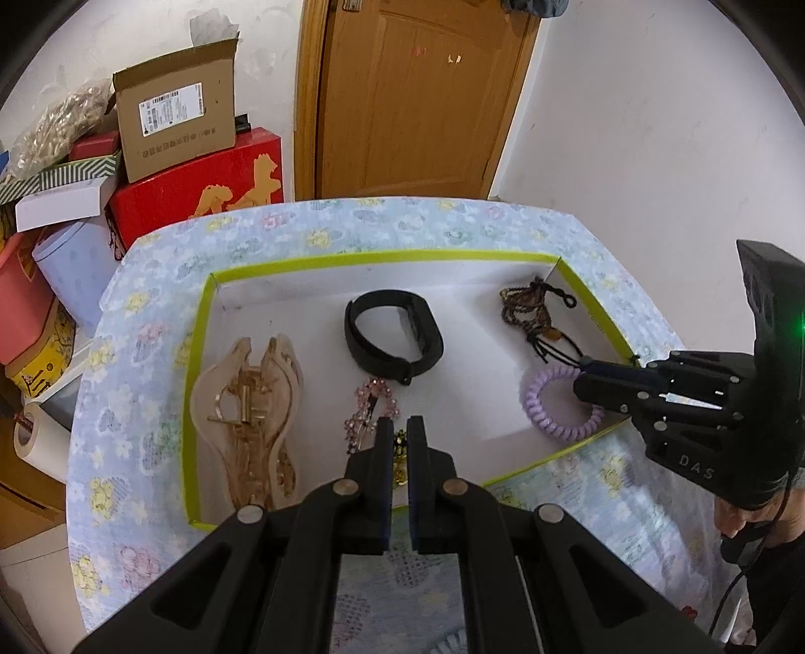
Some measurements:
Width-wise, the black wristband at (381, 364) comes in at 5 centimetres.
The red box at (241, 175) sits 53 centimetres from the camera.
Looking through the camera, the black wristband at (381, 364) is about 17 centimetres away.
